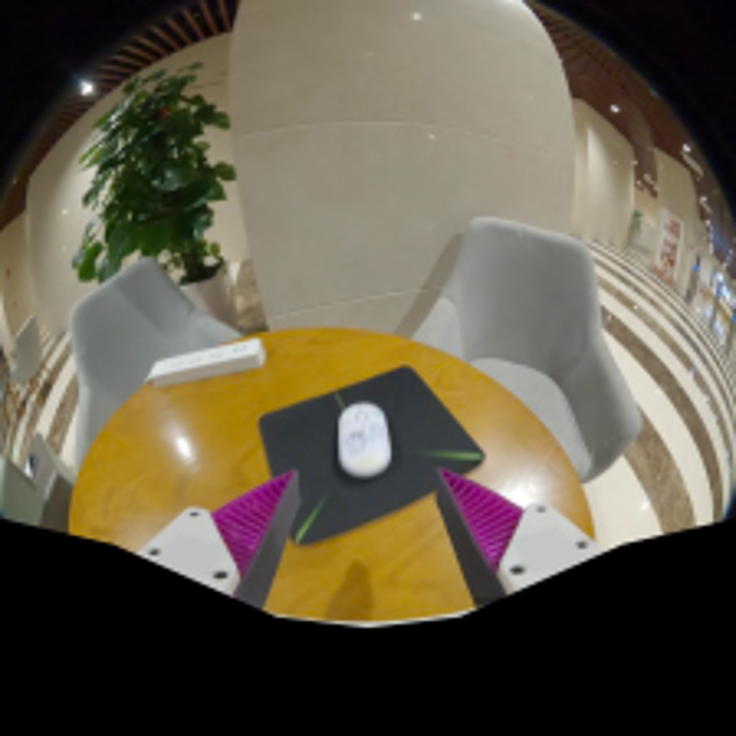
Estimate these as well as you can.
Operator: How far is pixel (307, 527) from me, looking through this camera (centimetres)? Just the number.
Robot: 27.1
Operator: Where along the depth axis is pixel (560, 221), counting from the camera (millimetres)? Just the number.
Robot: 1003
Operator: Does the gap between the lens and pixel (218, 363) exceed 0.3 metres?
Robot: Yep.
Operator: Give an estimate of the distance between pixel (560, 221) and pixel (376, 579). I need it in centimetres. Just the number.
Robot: 149.5
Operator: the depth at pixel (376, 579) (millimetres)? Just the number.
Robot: 226
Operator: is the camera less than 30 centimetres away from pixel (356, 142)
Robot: Nope.
